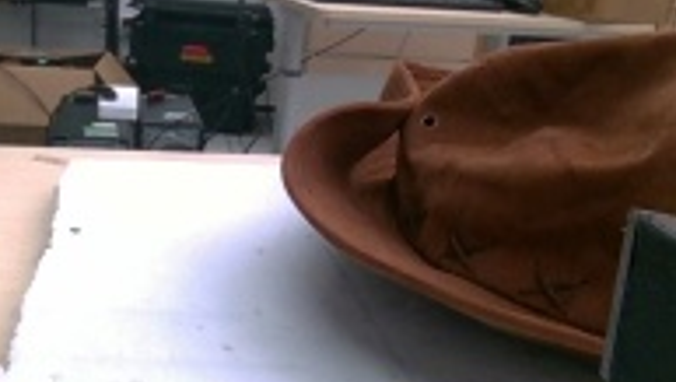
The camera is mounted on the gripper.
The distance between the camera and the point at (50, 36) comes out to three thousand one hundred forty-five millimetres.
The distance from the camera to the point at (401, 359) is three hundred seventeen millimetres.
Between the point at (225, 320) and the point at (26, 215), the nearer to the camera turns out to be the point at (225, 320).
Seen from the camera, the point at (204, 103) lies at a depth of two thousand nine hundred twenty millimetres.
